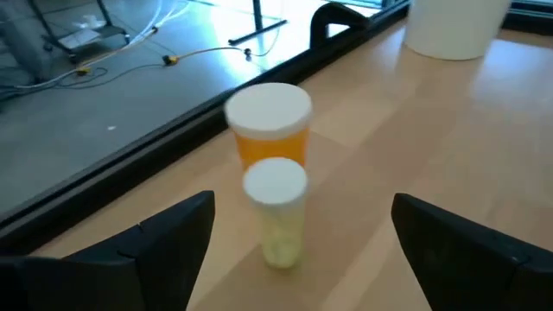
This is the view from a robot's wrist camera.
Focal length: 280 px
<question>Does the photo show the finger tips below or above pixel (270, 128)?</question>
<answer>In the photo, the finger tips are below pixel (270, 128).</answer>
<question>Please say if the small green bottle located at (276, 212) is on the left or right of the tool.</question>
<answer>To bring the tool in line with the small green bottle located at (276, 212), nudge it left.</answer>
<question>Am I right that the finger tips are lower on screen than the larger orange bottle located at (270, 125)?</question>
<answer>Yes.</answer>
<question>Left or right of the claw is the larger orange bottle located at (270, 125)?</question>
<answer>To reach the larger orange bottle located at (270, 125), the hand has to go left.</answer>
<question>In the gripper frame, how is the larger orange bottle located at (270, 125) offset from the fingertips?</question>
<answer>In the end effector's own frame, reaching the larger orange bottle located at (270, 125) takes a move of 15 mm left, 23 mm up and 39 mm forward.</answer>
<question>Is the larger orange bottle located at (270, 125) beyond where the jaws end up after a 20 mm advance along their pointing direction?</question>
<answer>Yes</answer>
